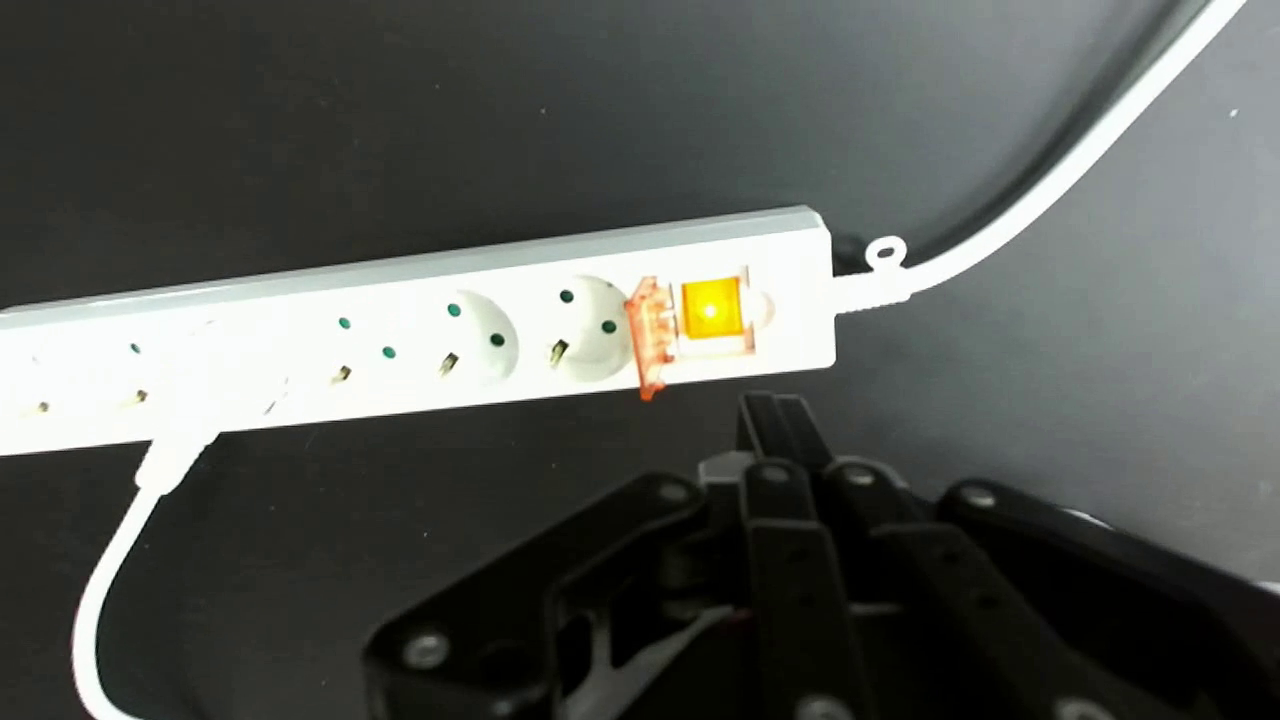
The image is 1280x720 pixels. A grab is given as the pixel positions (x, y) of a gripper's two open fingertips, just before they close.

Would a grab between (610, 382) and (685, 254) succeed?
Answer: Yes

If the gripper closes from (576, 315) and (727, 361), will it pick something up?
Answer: Yes

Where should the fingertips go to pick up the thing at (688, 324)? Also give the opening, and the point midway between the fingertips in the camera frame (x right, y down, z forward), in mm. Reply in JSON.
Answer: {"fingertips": [[646, 261], [681, 389]], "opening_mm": 46, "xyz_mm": [6, -12, 236]}

